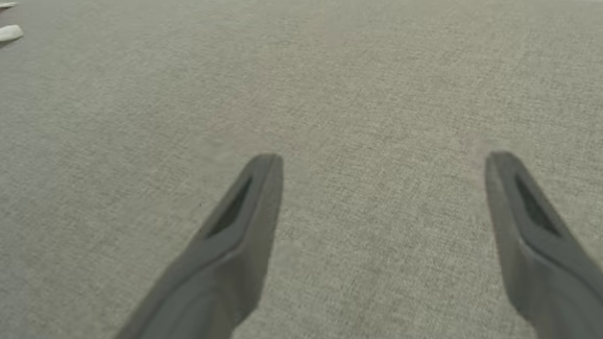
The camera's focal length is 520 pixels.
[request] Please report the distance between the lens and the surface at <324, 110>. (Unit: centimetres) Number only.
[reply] 23
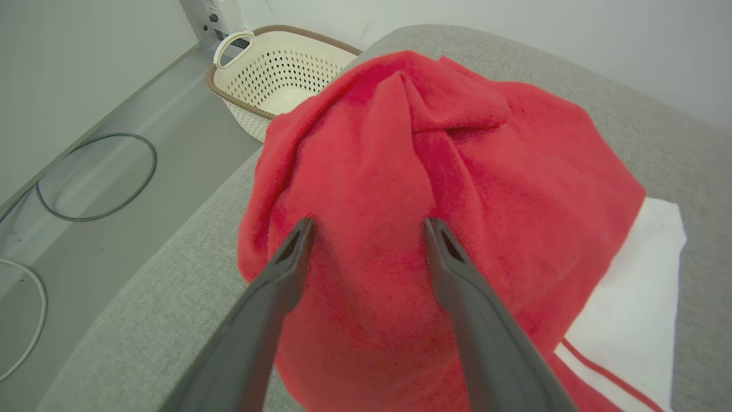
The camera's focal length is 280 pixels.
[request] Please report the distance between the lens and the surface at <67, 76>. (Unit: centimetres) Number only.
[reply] 49
